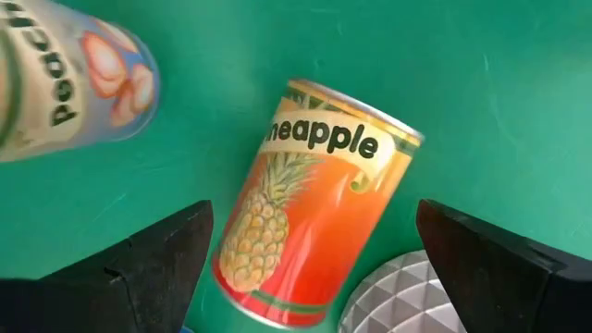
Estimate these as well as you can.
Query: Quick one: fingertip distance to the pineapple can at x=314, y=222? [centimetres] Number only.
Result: 0.5
